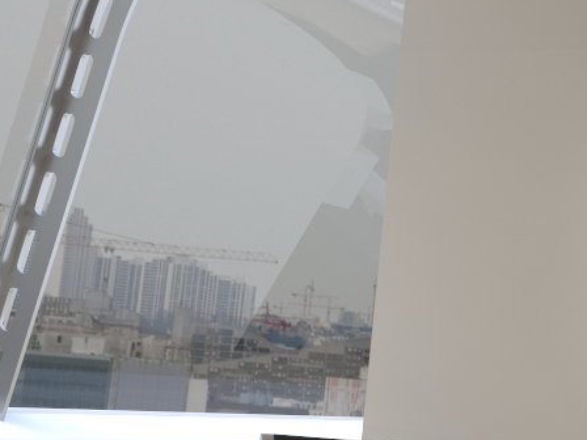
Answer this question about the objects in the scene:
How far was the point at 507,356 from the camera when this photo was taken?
3.55 m

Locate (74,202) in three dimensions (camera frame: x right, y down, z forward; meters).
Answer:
(-1.11, -0.09, 5.98)

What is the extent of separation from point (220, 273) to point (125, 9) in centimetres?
189

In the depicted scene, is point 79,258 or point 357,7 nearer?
point 79,258

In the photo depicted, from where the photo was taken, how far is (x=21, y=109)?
5.62 m

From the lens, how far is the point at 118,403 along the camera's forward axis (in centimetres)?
659

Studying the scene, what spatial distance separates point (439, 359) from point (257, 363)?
12.2 ft

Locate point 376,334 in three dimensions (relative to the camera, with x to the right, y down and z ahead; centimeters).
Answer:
(27, 37, 377)

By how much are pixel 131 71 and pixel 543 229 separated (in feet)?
9.89

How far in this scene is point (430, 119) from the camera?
3.79 metres

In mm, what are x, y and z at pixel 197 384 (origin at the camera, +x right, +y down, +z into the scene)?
(-571, 982, 6970)

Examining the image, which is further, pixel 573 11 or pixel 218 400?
pixel 218 400

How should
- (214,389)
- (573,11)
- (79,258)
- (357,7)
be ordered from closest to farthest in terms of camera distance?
(573,11) < (79,258) < (357,7) < (214,389)

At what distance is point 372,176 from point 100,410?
2.31 metres

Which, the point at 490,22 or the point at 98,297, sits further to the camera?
the point at 98,297

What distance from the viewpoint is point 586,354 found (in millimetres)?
3432

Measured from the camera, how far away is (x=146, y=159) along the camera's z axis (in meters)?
6.22

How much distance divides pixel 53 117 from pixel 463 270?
2.74m

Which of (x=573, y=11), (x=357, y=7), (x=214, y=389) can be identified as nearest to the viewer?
(x=573, y=11)

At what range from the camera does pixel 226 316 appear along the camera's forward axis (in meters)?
6.97

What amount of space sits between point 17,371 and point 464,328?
2773mm

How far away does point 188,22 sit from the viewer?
20.1ft

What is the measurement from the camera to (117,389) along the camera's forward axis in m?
6.55
